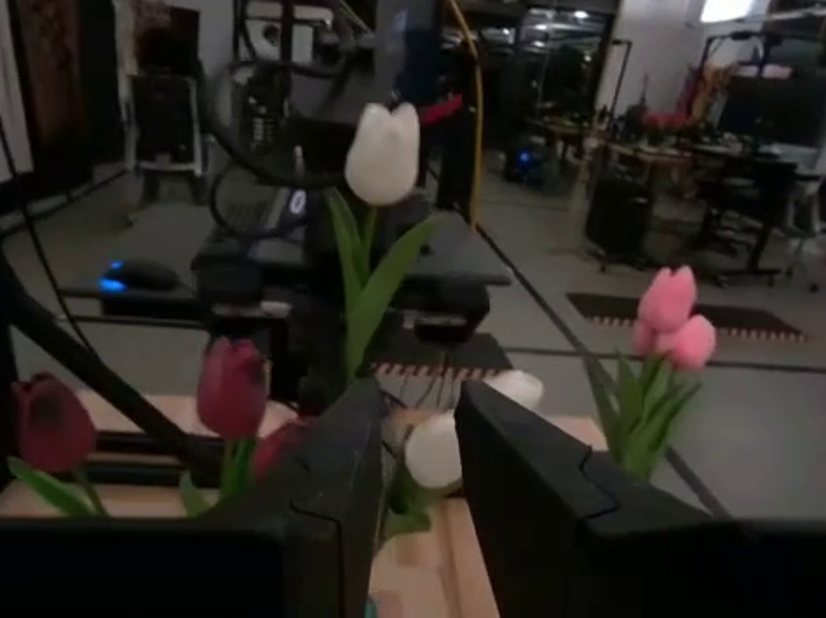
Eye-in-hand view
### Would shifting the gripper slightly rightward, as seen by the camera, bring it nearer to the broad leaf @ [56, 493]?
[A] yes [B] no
B

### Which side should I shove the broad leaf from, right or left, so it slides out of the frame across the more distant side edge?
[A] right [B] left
B

